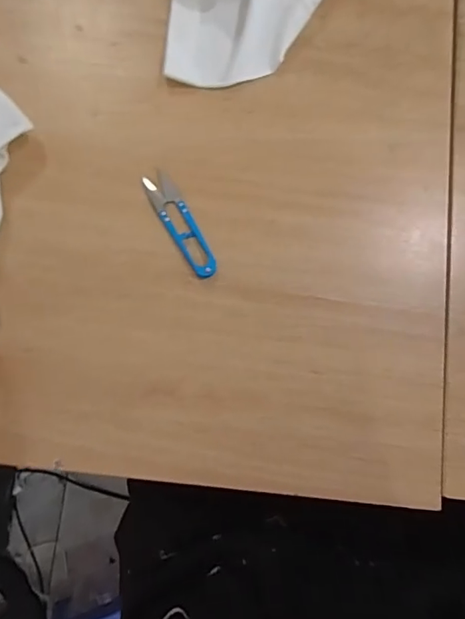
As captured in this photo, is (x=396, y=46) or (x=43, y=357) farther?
(x=396, y=46)

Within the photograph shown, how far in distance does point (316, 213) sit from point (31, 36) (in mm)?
350

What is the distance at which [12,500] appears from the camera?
3.921ft

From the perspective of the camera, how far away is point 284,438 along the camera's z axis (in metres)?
0.46

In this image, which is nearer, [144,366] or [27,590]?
[144,366]

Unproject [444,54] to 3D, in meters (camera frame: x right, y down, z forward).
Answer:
(0.228, -0.275, 0.512)

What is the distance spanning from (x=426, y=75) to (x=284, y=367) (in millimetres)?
344

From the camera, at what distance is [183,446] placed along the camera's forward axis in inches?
18.01

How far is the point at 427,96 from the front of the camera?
50.5 cm

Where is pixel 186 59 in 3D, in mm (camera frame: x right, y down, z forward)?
(-48, -261, 495)

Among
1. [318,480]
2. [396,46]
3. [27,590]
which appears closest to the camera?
[318,480]

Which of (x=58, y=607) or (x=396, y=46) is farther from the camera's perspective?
(x=58, y=607)

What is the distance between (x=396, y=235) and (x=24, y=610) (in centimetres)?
121.7

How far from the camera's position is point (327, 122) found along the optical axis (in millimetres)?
495

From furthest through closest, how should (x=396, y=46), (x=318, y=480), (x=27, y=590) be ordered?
(x=27, y=590) > (x=396, y=46) > (x=318, y=480)

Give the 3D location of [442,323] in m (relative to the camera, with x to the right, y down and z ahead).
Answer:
(0.204, 0.013, 0.480)

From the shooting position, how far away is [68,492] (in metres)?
1.23

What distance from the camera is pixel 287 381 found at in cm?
46.8

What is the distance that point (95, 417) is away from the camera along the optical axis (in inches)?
18.10

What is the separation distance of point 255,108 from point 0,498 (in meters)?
1.10

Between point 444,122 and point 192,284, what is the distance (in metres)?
0.31

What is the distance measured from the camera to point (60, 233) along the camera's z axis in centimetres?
47.0

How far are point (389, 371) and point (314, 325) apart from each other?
8.4 centimetres
